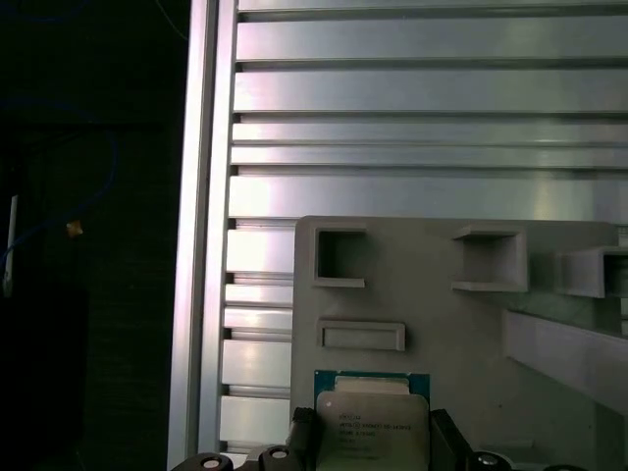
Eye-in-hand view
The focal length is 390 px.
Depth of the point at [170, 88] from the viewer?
Maybe 1270 mm.
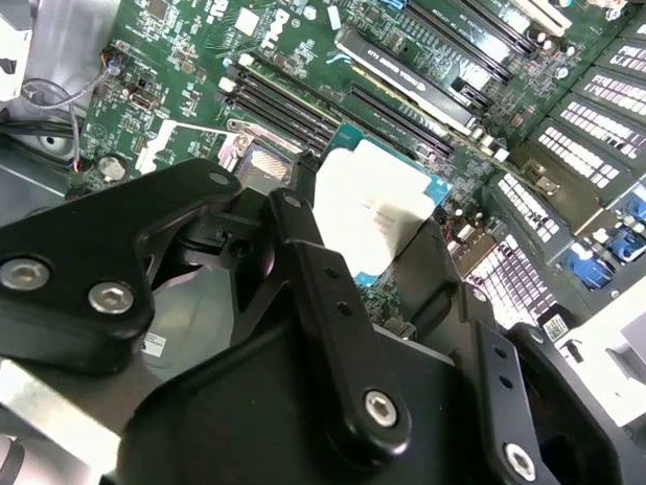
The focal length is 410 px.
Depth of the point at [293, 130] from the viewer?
Maybe 299 mm.
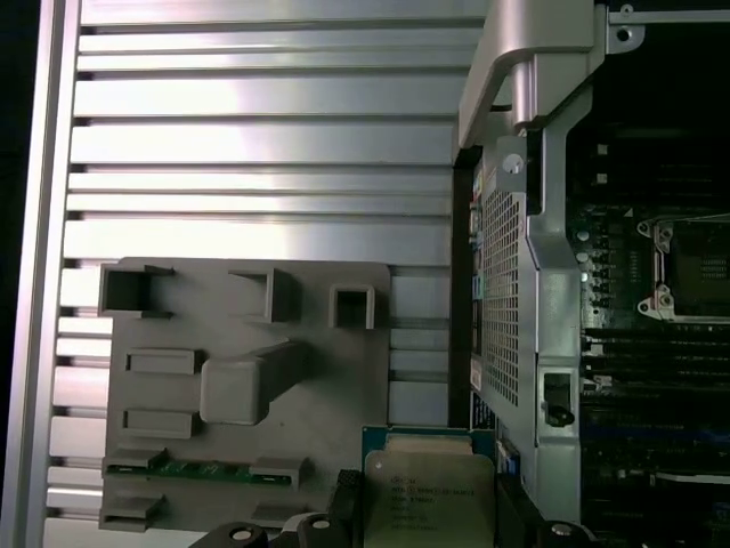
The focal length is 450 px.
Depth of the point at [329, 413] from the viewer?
Maybe 336 mm.
